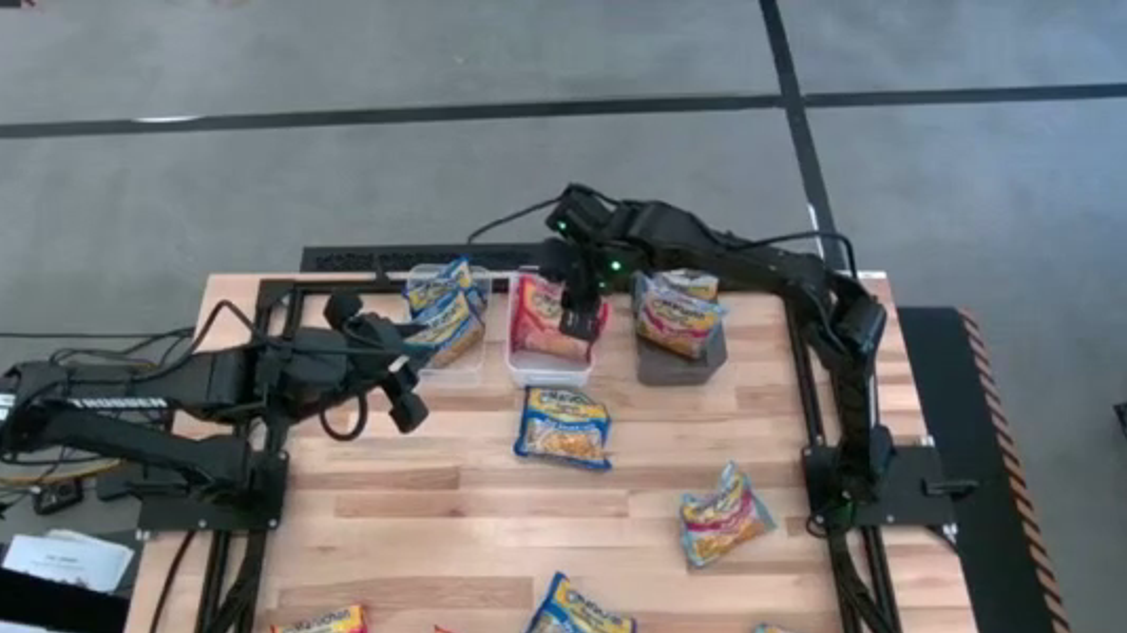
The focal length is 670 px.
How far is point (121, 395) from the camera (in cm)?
67.2
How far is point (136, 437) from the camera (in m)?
0.82
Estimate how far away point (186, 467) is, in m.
0.86
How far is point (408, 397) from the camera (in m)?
0.77
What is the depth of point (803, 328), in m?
0.74
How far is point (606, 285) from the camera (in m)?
0.91
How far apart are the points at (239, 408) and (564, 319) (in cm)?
43.5
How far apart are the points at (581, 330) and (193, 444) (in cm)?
53.5
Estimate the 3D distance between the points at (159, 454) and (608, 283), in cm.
61.1
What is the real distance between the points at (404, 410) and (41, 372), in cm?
36.1
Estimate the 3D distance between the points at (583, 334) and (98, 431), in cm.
60.6
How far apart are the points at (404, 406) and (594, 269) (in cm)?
31.3
